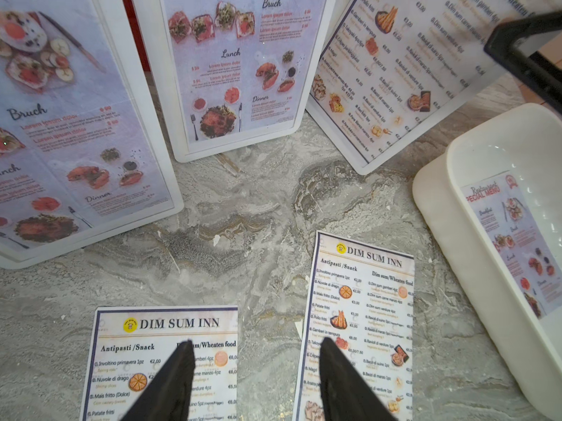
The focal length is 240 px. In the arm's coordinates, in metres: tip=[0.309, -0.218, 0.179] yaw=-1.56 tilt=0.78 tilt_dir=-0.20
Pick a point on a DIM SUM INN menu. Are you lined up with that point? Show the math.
DIM SUM INN menu: at (392, 80)
Going straight down, the gripper lands at: (224, 313)
Offset right in the image ≈ 0.159 m
Offset up in the image ≈ 0.217 m
Image right, in the arm's axes = (cos(yaw), sin(yaw)) = (cos(-1.56), sin(-1.56)) = (0.011, -1.000)
Image up, in the arm's axes = (-sin(yaw), cos(yaw)) = (1.000, 0.011)
Move = offset right × image right + offset up × image up = 0.159 × (0.011, -1.000) + 0.217 × (1.000, 0.011) = (0.219, -0.157) m
New position = tip + move = (0.309, -0.218) + (0.219, -0.157) = (0.528, -0.375) m
Length of the move = √(0.219² + (-0.157)²) = 0.269 m
Lined up (within 0.02 m)? 0.269 ≥ 0.02, so no
